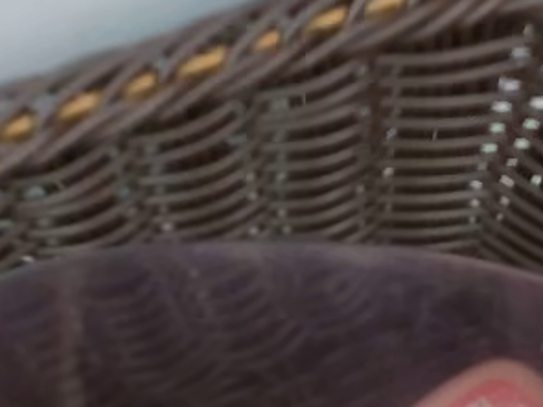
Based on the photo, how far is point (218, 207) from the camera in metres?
0.248

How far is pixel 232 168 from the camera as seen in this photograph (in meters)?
0.244

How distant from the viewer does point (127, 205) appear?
0.239m

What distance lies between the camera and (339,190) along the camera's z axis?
0.255 meters
